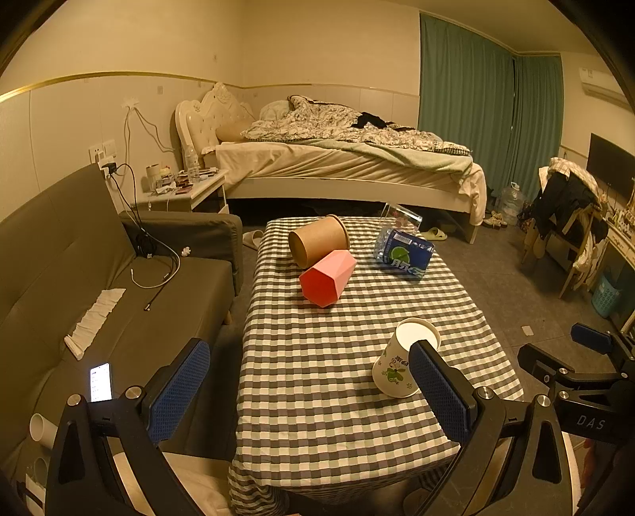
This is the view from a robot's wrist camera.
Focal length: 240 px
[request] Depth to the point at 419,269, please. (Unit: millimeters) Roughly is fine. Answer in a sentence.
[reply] The point at 419,269 has a depth from the camera of 420 mm.
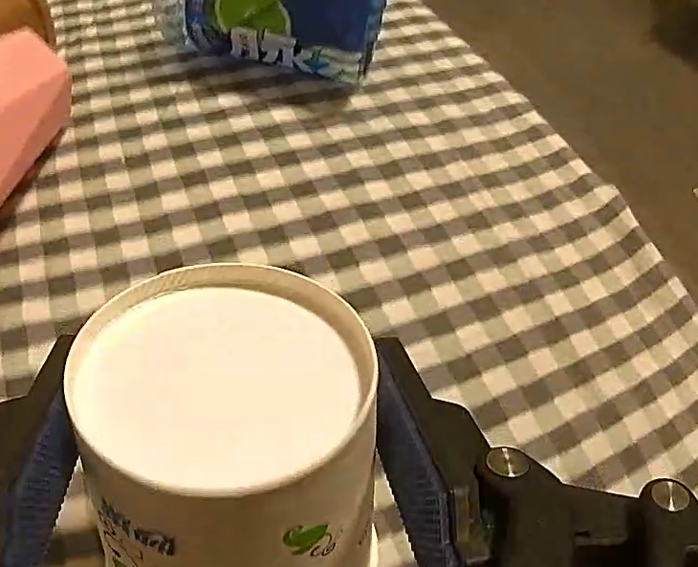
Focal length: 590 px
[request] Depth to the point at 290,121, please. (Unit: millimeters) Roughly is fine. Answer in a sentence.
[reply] The point at 290,121 has a depth from the camera of 261 mm.
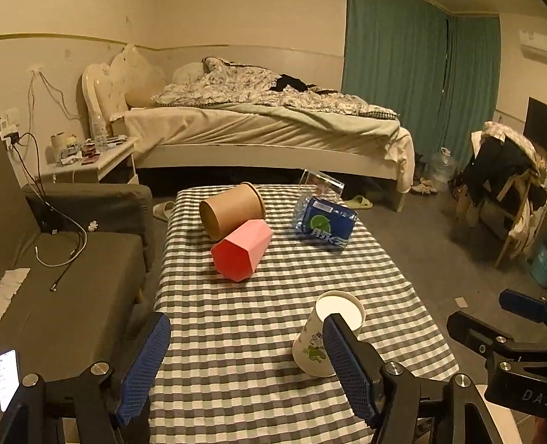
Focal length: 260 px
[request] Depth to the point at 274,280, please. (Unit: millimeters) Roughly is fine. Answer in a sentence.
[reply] The point at 274,280 has a depth from the camera of 377 mm.
